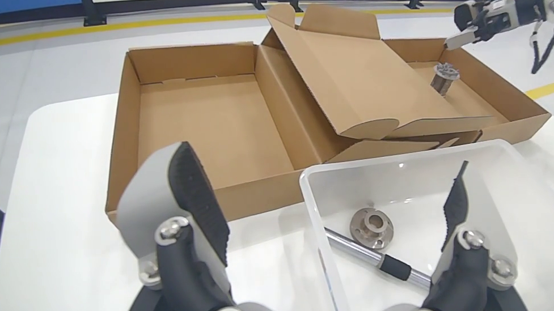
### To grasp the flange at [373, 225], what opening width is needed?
5.7 centimetres

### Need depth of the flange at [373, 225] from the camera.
34.7 centimetres

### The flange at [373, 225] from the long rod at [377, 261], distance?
4.5 centimetres

